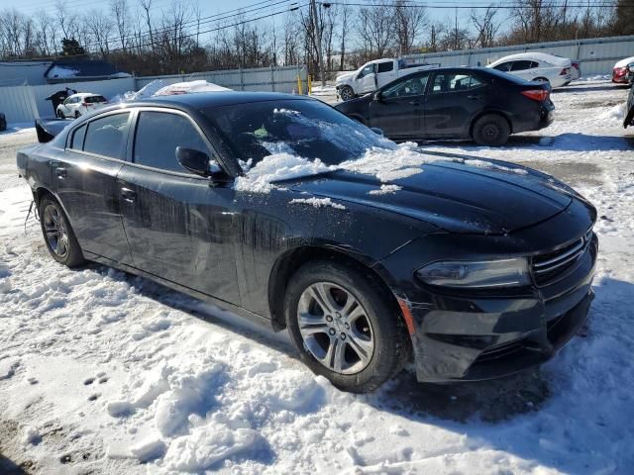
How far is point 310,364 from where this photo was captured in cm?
289

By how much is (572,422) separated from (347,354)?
3.78ft

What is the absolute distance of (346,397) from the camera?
107 inches

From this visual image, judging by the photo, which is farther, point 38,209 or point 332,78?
point 332,78

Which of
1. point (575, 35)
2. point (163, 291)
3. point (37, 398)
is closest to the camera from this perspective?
point (37, 398)

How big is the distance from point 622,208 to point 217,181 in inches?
182

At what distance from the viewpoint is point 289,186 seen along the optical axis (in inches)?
115

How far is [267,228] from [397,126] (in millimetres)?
8041

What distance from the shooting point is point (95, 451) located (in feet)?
8.03

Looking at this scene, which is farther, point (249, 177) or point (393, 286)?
point (249, 177)

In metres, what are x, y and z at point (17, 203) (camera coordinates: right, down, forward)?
(-4.75, -0.54, 7.95)

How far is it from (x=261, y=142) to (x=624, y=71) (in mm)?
20803

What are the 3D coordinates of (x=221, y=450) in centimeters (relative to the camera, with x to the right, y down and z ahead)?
(-45, 100, 235)

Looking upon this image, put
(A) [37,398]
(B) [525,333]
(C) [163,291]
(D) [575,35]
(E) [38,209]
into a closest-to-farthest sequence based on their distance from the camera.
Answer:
(B) [525,333]
(A) [37,398]
(C) [163,291]
(E) [38,209]
(D) [575,35]

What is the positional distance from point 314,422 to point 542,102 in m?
8.48

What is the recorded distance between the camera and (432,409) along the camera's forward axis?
2.60m

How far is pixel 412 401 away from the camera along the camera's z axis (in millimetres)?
2674

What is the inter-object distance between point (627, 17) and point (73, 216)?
162 ft

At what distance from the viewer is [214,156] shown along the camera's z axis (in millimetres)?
3201

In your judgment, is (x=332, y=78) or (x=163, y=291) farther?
(x=332, y=78)

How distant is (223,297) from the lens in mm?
3211

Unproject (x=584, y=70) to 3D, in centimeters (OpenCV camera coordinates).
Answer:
(1450, -903, 2716)

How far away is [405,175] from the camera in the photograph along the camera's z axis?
3039 millimetres
